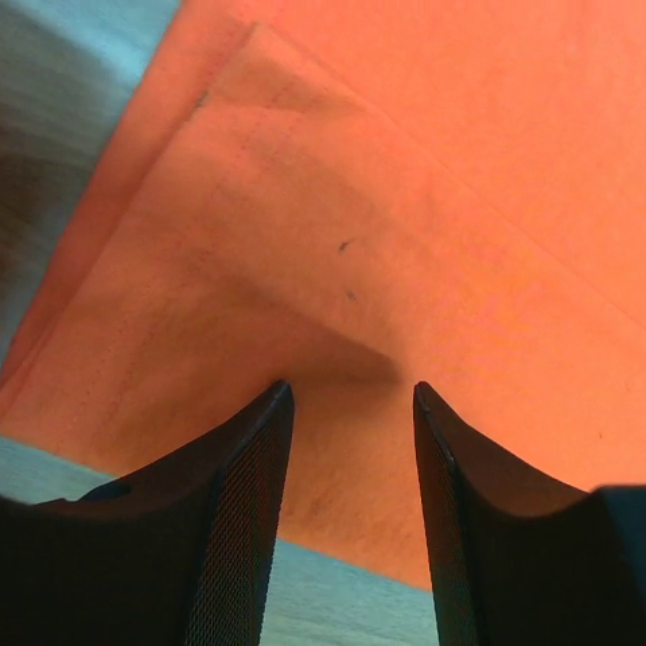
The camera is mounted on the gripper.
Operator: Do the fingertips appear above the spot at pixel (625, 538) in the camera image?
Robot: yes
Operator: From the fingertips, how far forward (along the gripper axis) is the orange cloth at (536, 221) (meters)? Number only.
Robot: 0.048
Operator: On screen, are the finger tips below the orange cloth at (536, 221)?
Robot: yes
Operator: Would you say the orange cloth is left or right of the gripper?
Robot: right
